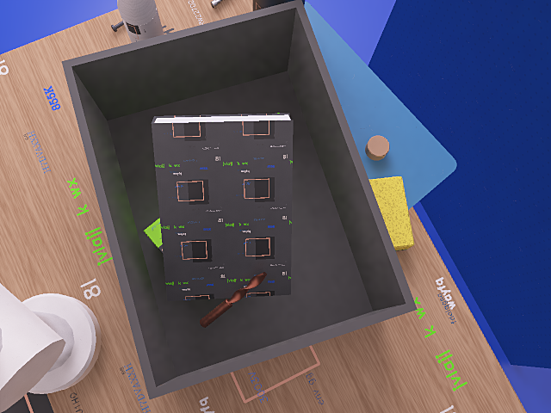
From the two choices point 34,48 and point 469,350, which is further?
point 34,48

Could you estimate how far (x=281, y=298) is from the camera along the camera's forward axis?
76.6 centimetres

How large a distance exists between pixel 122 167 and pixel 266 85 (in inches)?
9.70

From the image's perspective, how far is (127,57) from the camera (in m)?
0.672

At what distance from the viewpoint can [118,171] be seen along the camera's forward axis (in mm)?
773

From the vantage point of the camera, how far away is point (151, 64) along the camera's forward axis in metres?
0.707

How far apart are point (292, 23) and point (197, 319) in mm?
414

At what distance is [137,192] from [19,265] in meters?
0.188

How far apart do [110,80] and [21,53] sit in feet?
0.741

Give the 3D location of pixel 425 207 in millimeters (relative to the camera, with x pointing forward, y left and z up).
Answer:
(1681, -457, -4)

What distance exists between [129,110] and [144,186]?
11.4 centimetres

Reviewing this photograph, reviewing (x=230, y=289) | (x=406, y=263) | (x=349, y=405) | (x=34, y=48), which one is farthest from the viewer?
(x=34, y=48)

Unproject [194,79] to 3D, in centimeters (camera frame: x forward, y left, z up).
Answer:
(77.9, 11.5, 17.9)

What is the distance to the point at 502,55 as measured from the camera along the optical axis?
3.399ft

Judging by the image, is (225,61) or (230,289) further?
(225,61)

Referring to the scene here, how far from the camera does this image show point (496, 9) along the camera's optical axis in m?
0.997

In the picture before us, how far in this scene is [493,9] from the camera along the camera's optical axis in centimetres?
100.3

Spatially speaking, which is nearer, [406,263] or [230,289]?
[230,289]

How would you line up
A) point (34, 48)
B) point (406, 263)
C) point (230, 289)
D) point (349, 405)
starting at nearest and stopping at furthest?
1. point (230, 289)
2. point (349, 405)
3. point (406, 263)
4. point (34, 48)

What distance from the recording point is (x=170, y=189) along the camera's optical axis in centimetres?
61.9

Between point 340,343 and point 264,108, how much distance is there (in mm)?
359

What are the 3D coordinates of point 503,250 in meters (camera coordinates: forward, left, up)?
(1.353, -0.557, -0.108)

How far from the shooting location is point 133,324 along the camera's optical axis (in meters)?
0.587
